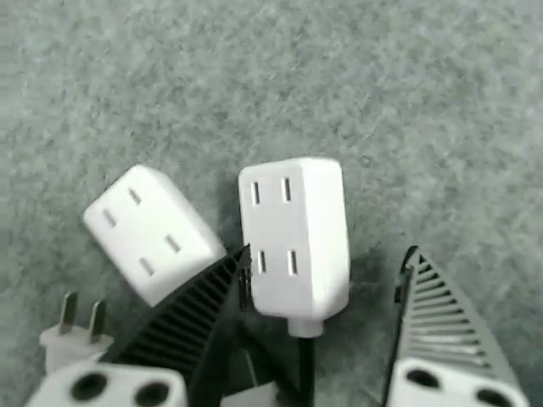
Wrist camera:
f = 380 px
How far does the camera sit from the point at column 104, row 366? (Unit: mm)
Answer: About 75 mm
Is the point at column 233, row 43 or is the point at column 143, row 263 the farther one from the camera?
Answer: The point at column 233, row 43
Quick one: the point at column 429, row 209 or the point at column 67, row 232, which is farther out from the camera?
Answer: The point at column 67, row 232
What's the camera depth reading for the point at column 34, row 155? (Unit: mm)
Answer: About 160 mm
Quick one: depth of the point at column 254, row 84? (Unit: mm)
Answer: About 145 mm
Can you estimate how far the point at column 34, row 155 is from the point at column 429, row 209? (Unit: mm)
Answer: About 156 mm
Now find how far the point at column 104, row 366 is from the point at column 233, row 43. (Unit: mm)
Answer: About 120 mm
